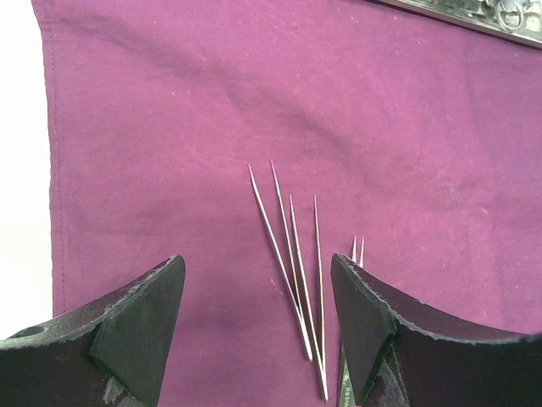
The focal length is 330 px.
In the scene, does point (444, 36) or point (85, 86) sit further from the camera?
point (444, 36)

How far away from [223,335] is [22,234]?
5.18 inches

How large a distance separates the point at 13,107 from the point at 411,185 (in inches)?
10.44

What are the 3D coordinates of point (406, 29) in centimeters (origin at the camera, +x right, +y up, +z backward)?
(10.3, 14.0, -25.9)

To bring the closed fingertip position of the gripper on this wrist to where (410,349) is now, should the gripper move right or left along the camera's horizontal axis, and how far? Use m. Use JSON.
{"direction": "right", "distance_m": 0.036}

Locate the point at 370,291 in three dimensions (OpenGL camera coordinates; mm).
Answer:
(28, -25, -98)

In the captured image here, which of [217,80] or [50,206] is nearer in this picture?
[50,206]

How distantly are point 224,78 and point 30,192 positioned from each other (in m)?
0.138

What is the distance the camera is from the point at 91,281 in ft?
0.629

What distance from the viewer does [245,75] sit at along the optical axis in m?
0.225

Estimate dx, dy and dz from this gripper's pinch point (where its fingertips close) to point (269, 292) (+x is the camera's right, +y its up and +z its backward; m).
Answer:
(0.004, -0.031, -0.065)

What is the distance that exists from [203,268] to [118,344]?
124 mm

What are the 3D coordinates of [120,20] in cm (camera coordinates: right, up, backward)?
(-10.1, 12.0, -21.2)

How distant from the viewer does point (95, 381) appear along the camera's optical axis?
7.2 centimetres

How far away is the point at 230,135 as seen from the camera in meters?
0.220

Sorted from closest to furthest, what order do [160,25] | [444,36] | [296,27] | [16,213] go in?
[16,213], [160,25], [296,27], [444,36]

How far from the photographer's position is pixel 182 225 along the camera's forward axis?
0.678ft

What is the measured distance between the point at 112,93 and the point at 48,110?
38 mm

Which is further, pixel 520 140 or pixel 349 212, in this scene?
pixel 520 140

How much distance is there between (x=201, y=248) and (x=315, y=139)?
4.21 inches

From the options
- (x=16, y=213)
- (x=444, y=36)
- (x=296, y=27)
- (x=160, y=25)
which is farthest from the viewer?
(x=444, y=36)

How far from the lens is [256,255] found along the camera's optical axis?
21.4 cm

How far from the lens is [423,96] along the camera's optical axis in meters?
0.254

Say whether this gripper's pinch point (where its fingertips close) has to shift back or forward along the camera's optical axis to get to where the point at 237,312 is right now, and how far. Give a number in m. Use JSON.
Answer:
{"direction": "forward", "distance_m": 0.060}

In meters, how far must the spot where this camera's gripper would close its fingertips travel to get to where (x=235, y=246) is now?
0.067

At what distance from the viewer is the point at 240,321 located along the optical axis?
0.208m

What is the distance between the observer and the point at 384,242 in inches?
9.23
